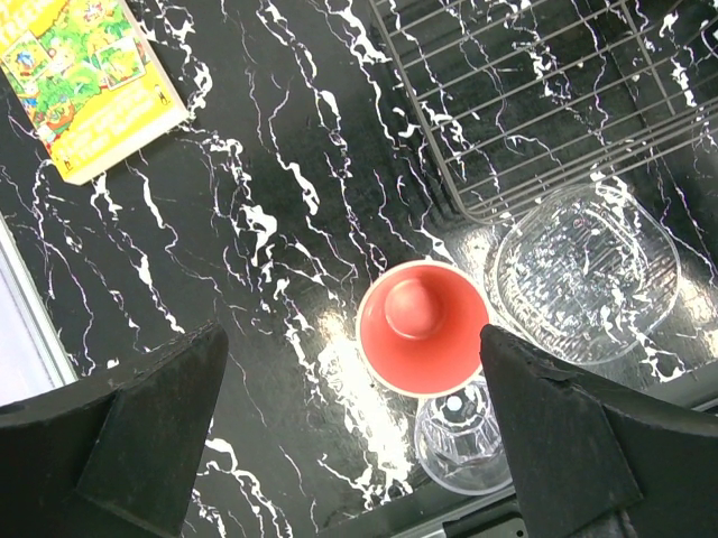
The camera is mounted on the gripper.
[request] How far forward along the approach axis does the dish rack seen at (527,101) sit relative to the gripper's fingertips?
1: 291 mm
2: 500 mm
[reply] 1
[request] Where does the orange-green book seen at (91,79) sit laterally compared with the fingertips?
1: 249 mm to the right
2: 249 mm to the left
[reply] 2
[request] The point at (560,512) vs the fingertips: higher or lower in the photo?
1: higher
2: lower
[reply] 2
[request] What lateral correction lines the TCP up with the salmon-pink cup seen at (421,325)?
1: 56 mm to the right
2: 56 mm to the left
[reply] 1
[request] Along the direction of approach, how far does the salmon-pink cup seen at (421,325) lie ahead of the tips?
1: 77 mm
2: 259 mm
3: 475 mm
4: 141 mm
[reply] 4
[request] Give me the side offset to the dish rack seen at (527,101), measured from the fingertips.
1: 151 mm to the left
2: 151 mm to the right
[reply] 2
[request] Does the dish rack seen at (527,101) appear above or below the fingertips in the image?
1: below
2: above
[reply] 2
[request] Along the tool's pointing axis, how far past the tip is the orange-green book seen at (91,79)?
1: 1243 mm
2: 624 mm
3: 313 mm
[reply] 3
